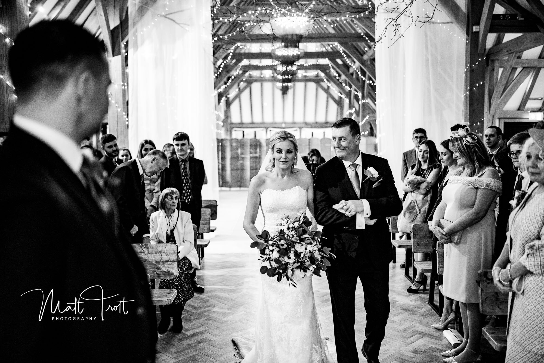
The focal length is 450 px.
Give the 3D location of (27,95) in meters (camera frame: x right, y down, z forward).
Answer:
(-0.48, -0.17, 0.88)

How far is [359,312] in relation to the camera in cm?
472

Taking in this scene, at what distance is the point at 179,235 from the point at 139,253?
33.6 inches

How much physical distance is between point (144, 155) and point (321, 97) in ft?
79.2

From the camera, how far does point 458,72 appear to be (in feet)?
22.6

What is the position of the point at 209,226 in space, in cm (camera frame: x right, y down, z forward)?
(-88, 64, 638)

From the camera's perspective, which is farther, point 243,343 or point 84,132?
point 243,343

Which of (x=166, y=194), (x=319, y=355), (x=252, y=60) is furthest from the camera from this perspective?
(x=252, y=60)

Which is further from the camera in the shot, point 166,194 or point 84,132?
point 166,194

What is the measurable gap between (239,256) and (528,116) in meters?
13.9

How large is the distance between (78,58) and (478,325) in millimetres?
3415

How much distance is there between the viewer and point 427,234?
446 cm

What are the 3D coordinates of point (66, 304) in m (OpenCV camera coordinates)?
(-0.39, 0.23, 0.85)

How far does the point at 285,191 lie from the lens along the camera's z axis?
3416 mm

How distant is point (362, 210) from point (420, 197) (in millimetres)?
2711

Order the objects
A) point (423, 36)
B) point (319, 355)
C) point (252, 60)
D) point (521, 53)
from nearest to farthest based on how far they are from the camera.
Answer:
point (319, 355), point (423, 36), point (521, 53), point (252, 60)

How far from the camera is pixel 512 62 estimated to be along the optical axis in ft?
42.9

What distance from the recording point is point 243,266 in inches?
271

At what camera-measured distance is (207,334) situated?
413 centimetres

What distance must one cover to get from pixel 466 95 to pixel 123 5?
6.70m

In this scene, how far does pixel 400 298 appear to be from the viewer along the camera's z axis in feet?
16.9

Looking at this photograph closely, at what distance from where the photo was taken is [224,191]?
74.0ft

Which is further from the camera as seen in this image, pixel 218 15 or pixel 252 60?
pixel 252 60
